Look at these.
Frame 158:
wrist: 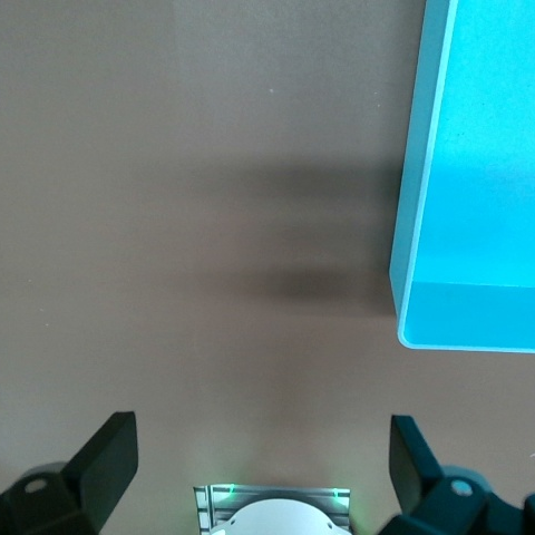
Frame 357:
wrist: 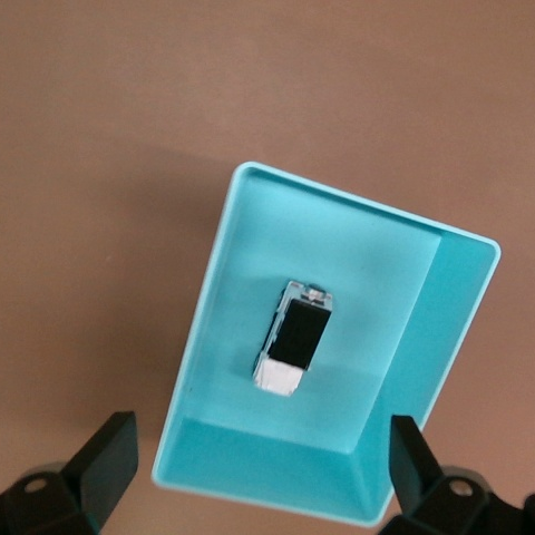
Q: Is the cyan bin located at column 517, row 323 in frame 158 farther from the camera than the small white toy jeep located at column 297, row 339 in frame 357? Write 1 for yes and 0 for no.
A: 0
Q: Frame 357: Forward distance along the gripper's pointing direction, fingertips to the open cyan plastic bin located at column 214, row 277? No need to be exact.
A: 24 centimeters
